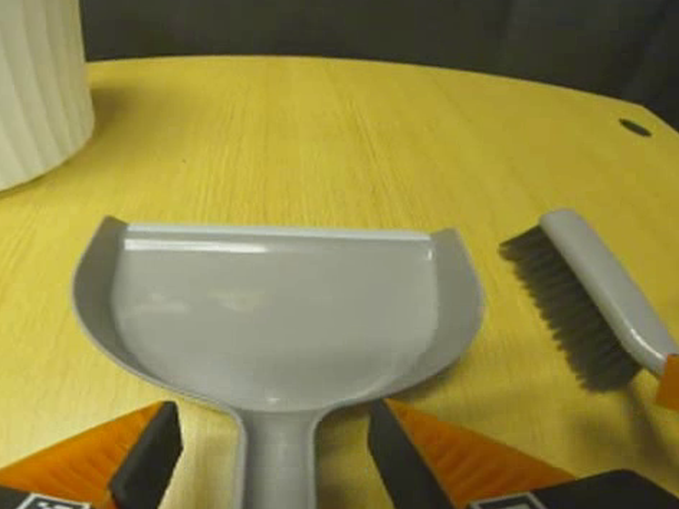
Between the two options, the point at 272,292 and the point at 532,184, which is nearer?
the point at 272,292

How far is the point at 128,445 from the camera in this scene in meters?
0.113

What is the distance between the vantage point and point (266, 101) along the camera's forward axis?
46.2 centimetres

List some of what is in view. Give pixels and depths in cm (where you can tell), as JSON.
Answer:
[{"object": "dustpan", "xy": [276, 312], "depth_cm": 24.8}, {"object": "yellow worktop", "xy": [276, 120]}]

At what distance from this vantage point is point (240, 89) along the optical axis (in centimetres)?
48.7

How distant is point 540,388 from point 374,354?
0.322 ft

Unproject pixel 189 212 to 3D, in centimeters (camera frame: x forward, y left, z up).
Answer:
(31.1, 10.6, 3.4)

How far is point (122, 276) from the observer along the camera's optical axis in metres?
0.247

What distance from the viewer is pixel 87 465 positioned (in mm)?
99

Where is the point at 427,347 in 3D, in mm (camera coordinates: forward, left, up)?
(241, -49, -56)

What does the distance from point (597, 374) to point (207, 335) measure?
221 mm

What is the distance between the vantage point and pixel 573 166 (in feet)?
1.436

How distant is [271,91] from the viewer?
0.486 m

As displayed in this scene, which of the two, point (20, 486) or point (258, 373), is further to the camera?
point (258, 373)

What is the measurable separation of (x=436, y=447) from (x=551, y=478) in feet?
0.119

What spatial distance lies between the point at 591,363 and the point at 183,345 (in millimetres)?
230

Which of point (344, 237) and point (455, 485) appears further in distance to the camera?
point (344, 237)

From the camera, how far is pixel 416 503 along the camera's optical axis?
110mm
